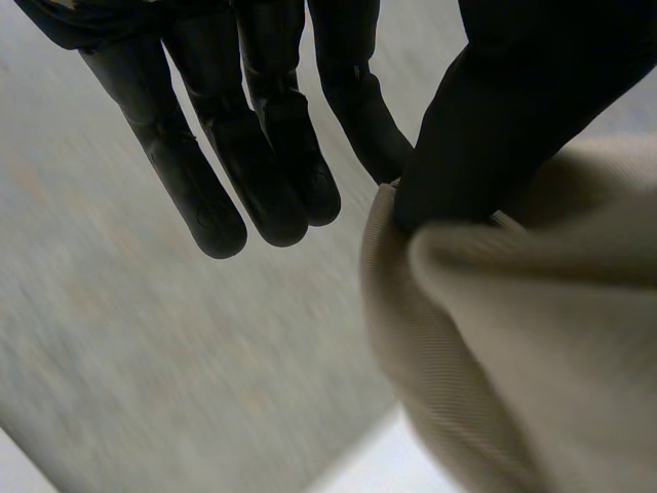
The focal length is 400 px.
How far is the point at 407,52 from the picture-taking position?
0.628 m

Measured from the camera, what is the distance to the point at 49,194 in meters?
0.550

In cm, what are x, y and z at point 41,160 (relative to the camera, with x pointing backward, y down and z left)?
(-55.1, -12.3, 39.8)

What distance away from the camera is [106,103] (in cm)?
56.5

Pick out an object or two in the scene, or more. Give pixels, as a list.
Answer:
- beige cloth (533, 350)

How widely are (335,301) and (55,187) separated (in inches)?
16.56

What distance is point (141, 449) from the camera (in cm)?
54.8

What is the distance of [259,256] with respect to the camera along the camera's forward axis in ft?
1.907

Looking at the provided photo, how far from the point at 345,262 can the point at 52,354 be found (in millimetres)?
421

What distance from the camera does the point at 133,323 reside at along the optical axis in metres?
0.555

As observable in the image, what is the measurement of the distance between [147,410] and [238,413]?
124 millimetres

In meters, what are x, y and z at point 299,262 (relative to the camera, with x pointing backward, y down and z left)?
(-0.588, 0.018, 0.044)

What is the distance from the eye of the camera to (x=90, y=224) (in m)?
0.555

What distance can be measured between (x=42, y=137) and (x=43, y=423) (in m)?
0.390

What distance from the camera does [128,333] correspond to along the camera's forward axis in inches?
21.79
